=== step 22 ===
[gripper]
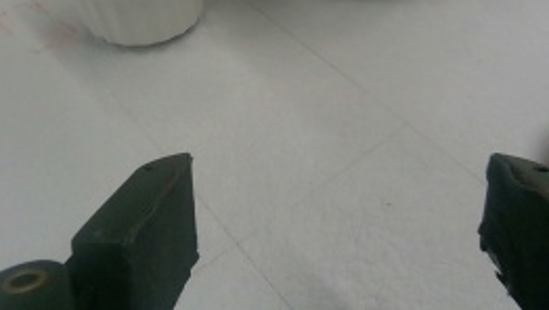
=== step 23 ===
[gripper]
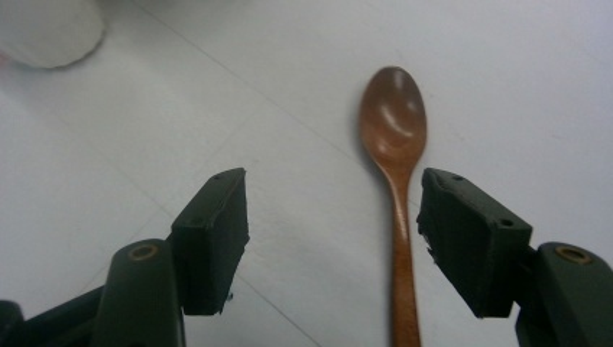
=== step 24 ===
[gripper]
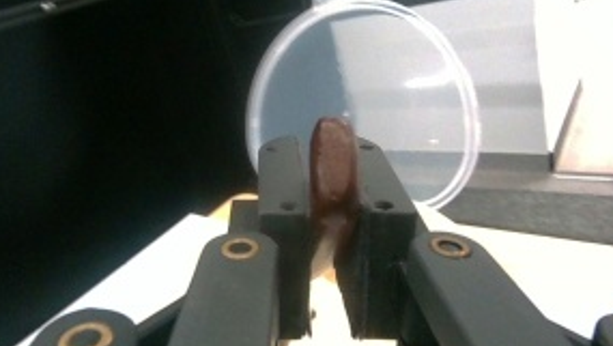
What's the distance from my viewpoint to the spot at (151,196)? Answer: about 142.1 cm
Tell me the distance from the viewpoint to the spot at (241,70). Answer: about 155.2 cm
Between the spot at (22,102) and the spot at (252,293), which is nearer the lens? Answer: the spot at (252,293)
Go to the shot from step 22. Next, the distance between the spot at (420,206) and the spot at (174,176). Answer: about 11.4 cm
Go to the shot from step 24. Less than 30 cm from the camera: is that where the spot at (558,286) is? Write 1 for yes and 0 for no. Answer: 0
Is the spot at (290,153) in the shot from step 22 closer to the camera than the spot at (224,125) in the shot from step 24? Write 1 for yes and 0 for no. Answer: 1
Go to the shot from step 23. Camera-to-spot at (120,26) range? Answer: about 21.7 cm
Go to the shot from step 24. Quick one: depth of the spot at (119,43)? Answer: about 128.5 cm
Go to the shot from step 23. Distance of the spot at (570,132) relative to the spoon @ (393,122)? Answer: about 12.6 cm
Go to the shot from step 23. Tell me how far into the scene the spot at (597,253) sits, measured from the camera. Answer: about 18.3 cm
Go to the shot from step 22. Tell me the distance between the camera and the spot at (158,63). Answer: about 22.6 cm
